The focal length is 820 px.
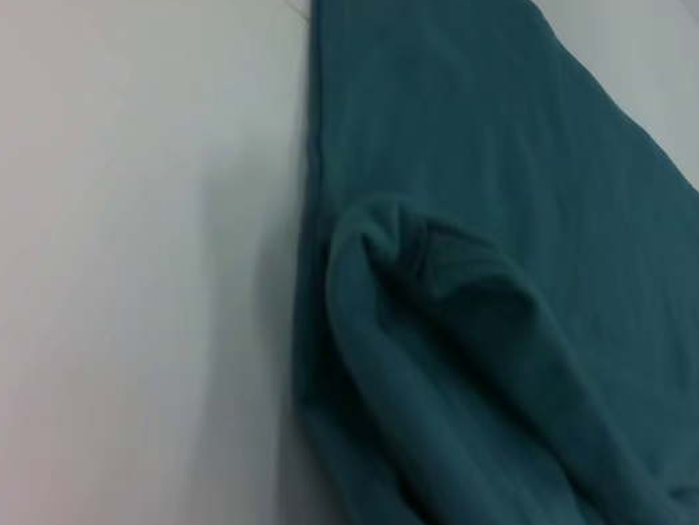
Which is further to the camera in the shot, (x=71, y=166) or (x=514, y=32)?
(x=514, y=32)

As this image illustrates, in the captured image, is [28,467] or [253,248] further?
[253,248]

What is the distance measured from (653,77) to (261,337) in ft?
1.868

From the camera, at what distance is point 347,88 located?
0.320 metres

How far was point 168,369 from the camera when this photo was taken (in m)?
0.205

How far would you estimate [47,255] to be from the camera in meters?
0.193

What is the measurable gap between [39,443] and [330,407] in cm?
8.8

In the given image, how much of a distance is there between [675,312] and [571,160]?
113 millimetres

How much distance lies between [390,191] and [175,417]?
5.37 inches

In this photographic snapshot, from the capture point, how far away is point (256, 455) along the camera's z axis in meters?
0.215

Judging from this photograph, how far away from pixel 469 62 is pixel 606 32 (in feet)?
0.895

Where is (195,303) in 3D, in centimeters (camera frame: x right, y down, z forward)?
(-4.1, 1.1, 22.0)

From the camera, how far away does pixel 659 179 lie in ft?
1.885

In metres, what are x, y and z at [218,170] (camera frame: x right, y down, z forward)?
(-0.040, -0.028, 0.248)

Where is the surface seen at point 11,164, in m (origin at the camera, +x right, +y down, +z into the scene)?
(-0.080, -0.023, 0.196)

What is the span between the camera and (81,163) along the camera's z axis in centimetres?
21.2

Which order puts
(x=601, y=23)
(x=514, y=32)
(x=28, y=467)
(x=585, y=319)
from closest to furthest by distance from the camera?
(x=28, y=467) → (x=585, y=319) → (x=514, y=32) → (x=601, y=23)

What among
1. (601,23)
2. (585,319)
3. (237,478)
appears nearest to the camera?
(237,478)

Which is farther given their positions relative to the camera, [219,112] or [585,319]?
[585,319]

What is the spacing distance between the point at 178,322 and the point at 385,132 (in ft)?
0.477

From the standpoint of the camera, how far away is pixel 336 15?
1.104ft

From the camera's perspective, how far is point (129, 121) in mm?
230

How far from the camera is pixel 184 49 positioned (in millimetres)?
260
